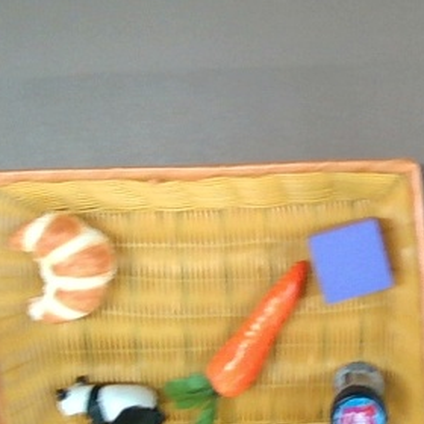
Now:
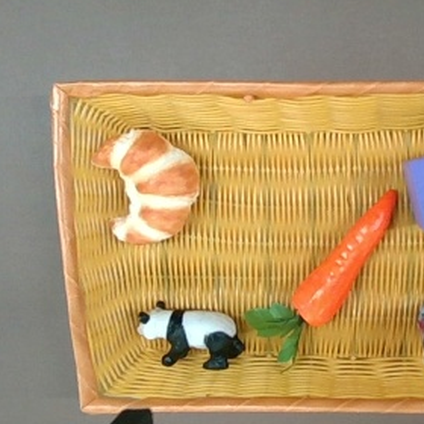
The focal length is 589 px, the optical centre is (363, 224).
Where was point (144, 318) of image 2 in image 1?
[62, 395]
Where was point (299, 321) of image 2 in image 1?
[214, 392]
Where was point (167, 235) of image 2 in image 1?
[82, 313]
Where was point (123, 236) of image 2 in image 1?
[39, 317]
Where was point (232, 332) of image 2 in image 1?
[152, 404]
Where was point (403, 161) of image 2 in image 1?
[310, 233]
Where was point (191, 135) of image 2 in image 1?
[107, 214]
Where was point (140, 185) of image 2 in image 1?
[53, 267]
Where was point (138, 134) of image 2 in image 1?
[52, 217]
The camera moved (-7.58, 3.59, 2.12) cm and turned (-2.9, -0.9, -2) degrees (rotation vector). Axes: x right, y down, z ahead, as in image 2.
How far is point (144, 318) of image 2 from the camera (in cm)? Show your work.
Match in image 1: (62, 395)
Lens distortion: small
With the camera's turn undone = (62, 395) rotated by (2.9, 0.9, 2) degrees = (72, 352)
Parallax in x = 72 - 144 = -72 px
Pixels from centre = 72 - 363 = -291 px
Depth = (focal length * move right - pixels from centre * move ahead) / parallax = (589 * (-7.58) - (-291) * 2.12) / (-72) = (-4464.62 - (-616.92)) / (-72) = -3847.7 / (-72) = 53.4 cm
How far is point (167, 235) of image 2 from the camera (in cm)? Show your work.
Match in image 1: (82, 313)
Lens distortion: small
With the camera's turn undone = (82, 313) rotated by (2.9, 0.9, 2) degrees = (93, 273)
Parallax in x = 93 - 167 = -74 px
Pixels from centre = 93 - 363 = -270 px
Depth = (focal length * move right - pixels from centre * move ahead) / parallax = (589 * (-7.58) - (-270) * 2.12) / (-74) = (-4464.62 - (-572.4)) / (-74) = -3892.22 / (-74) = 52.6 cm
